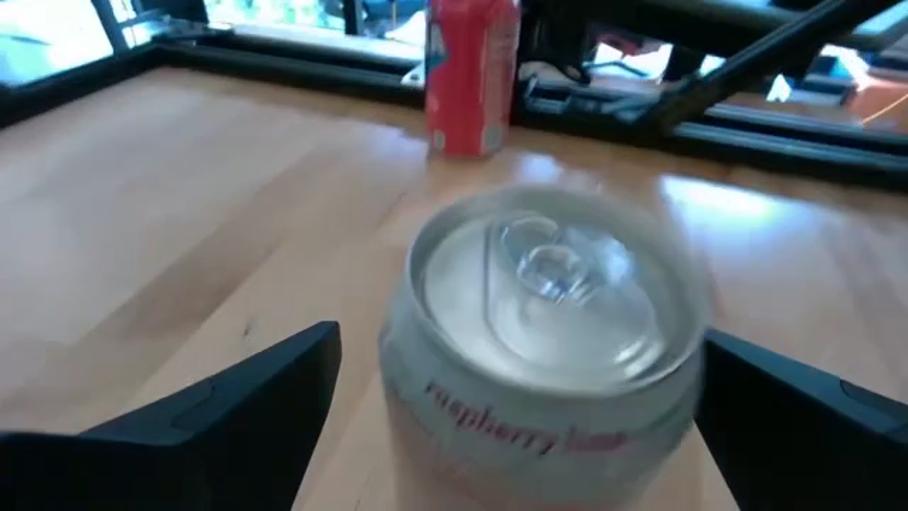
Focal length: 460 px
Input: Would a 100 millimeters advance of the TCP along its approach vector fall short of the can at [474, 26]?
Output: yes
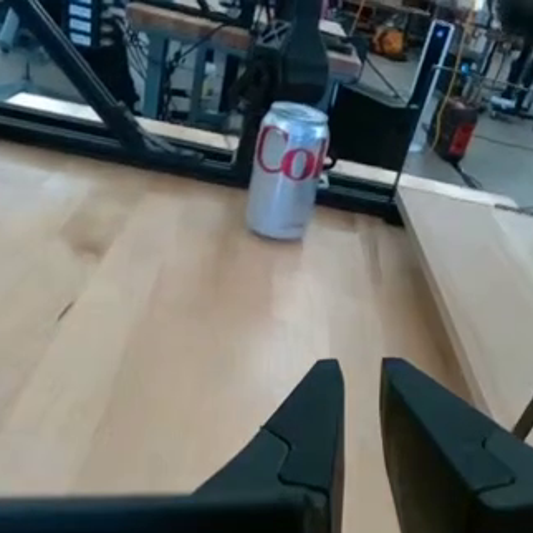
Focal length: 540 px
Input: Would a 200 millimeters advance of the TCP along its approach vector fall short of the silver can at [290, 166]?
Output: yes
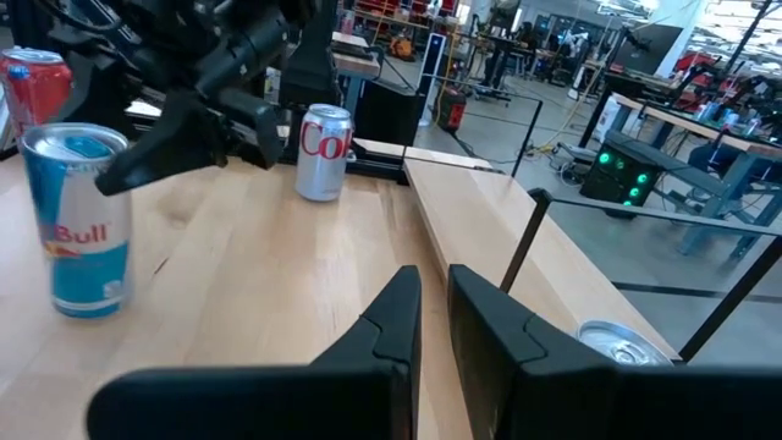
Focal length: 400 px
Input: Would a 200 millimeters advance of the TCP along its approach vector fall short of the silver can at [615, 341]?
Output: no
